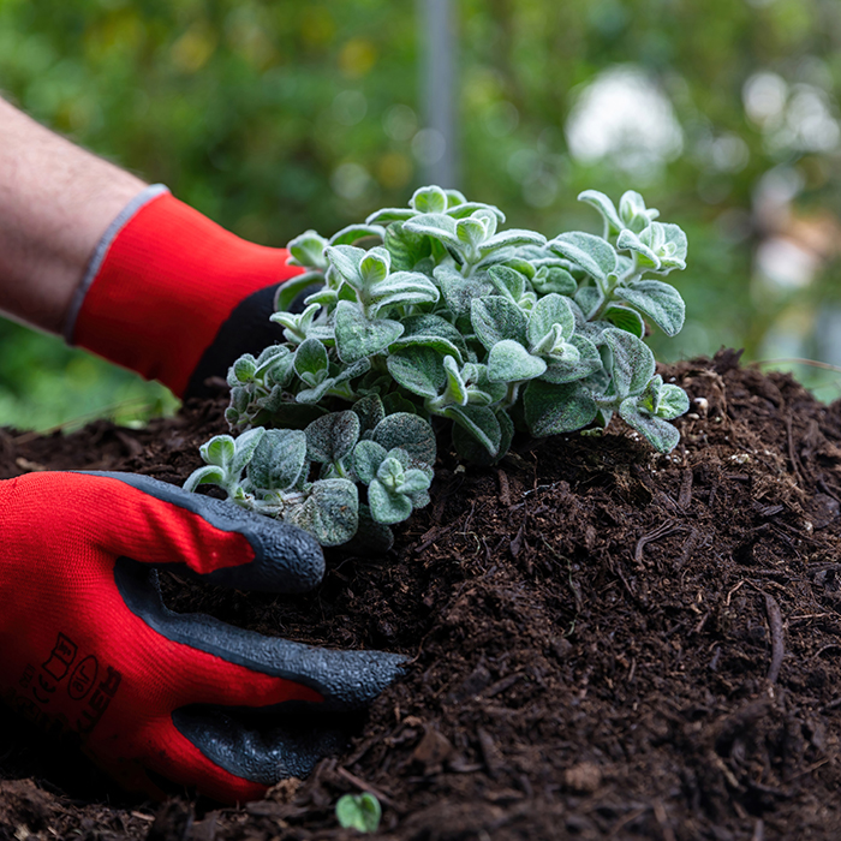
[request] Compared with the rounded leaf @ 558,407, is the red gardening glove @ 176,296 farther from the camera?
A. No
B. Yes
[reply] B. Yes
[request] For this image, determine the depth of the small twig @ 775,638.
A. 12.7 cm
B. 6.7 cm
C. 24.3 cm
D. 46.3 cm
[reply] D. 46.3 cm
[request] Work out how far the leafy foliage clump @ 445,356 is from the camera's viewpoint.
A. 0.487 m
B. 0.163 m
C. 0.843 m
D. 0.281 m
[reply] A. 0.487 m
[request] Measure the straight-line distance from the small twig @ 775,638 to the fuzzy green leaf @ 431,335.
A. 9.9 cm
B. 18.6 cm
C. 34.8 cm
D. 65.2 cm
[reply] B. 18.6 cm
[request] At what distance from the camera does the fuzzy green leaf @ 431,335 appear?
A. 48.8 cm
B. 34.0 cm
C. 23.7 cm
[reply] A. 48.8 cm
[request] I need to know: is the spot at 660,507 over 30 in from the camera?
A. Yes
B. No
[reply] B. No
